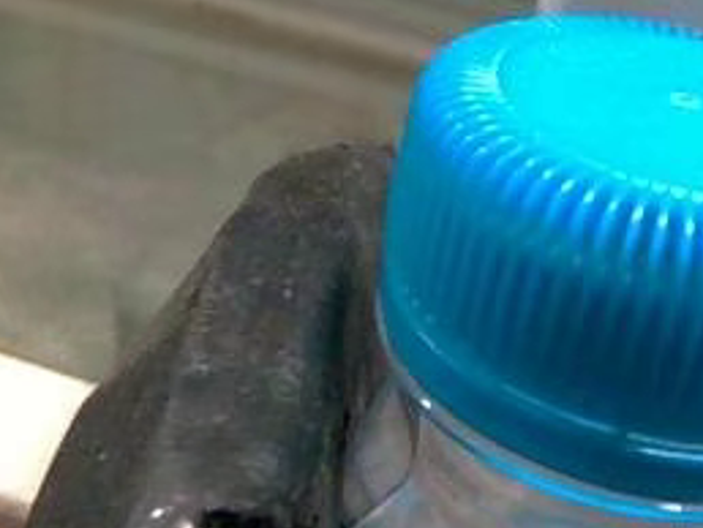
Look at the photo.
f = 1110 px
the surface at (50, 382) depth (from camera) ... 63.5 centimetres
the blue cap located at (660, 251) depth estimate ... 5.5 centimetres
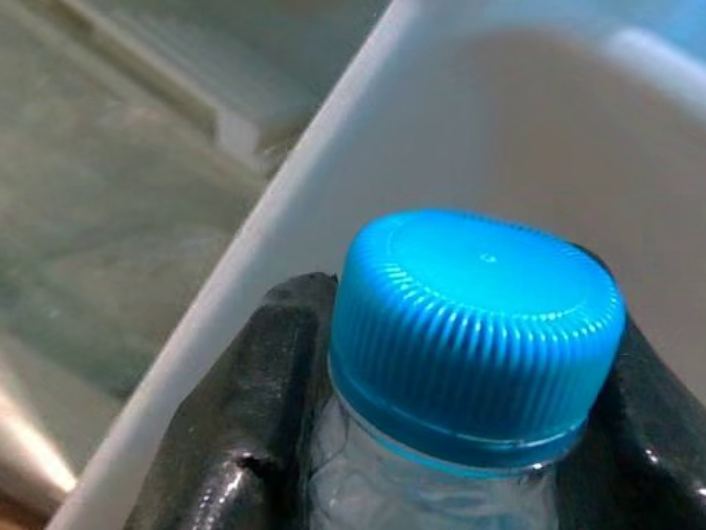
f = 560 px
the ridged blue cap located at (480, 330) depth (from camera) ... 5.5 centimetres
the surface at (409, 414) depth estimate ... 5.8 centimetres
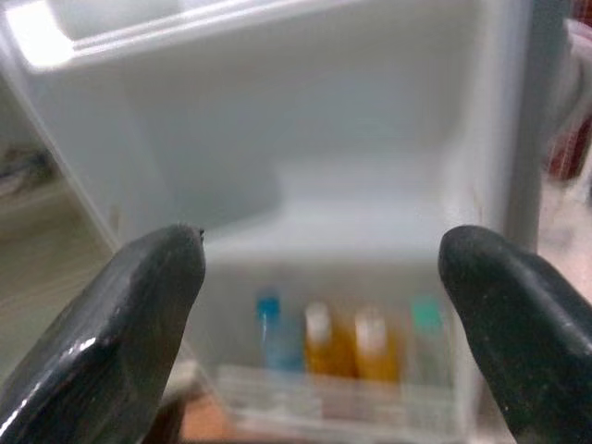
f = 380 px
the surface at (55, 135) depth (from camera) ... 29.7 centimetres
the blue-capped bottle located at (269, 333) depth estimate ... 45.2 centimetres
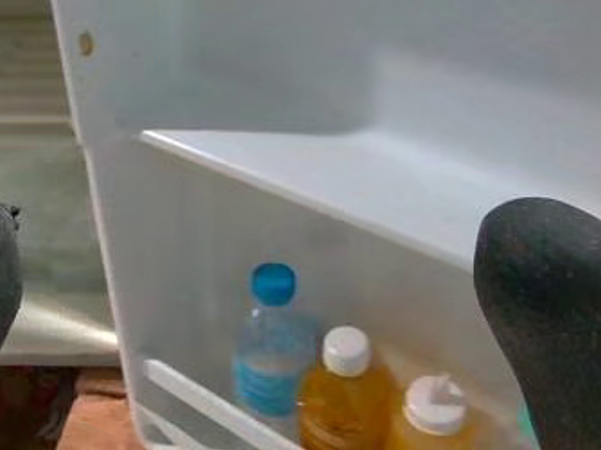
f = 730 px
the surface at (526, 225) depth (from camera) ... 9.6 centimetres
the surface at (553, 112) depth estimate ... 37.0 centimetres
